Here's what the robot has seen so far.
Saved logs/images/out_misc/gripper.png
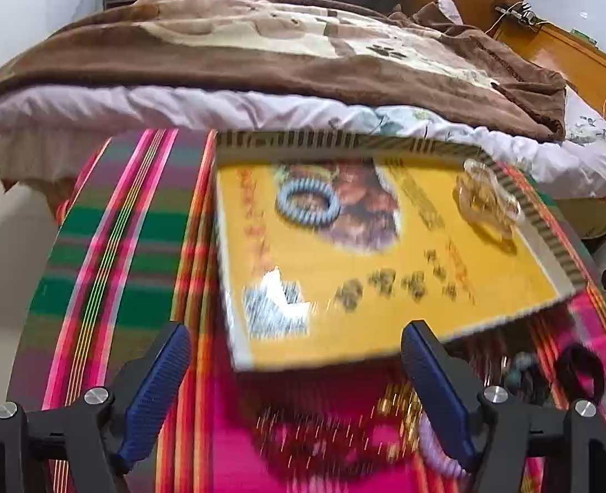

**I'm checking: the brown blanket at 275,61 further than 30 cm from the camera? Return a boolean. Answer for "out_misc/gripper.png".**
True

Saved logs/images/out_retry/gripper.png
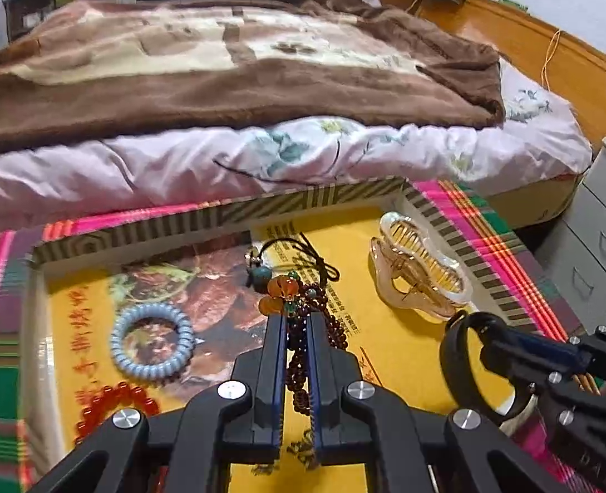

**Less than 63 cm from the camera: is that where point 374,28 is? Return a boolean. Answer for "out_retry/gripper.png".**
False

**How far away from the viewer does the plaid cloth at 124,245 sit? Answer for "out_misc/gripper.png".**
Around 23.9 cm

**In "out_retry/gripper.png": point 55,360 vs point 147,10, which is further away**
Point 147,10

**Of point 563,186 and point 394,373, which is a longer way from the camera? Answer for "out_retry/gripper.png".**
Point 563,186

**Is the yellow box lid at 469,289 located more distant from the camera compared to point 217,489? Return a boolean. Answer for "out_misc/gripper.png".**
True

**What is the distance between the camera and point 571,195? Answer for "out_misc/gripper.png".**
Around 71.3 cm

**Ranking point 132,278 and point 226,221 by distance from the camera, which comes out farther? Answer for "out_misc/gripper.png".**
Point 226,221

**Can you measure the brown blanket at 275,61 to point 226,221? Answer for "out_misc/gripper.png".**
Around 55.9 cm

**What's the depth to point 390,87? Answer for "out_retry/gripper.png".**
Around 77.8 cm

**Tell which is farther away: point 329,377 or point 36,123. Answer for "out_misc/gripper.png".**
Point 36,123

